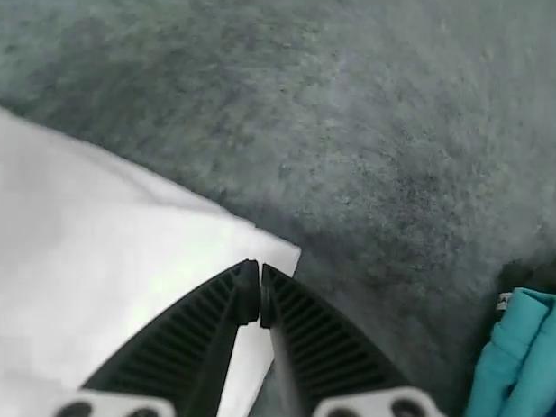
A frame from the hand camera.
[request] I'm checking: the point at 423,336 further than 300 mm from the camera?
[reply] no
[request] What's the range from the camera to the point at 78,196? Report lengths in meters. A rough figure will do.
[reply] Roughly 0.20 m.
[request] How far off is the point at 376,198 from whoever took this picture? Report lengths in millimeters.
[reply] Estimated at 221 mm.
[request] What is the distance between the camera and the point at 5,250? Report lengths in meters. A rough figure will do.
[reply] 0.19 m from the camera.
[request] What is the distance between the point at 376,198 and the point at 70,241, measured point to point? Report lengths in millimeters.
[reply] They're about 154 mm apart.
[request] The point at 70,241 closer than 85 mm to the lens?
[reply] no
